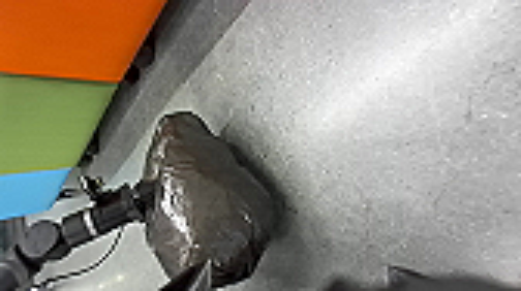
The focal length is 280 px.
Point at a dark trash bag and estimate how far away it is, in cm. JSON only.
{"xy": [209, 218], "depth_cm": 44.7}
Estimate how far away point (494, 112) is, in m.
0.337
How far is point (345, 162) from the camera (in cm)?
46.7
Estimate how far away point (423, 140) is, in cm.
39.0
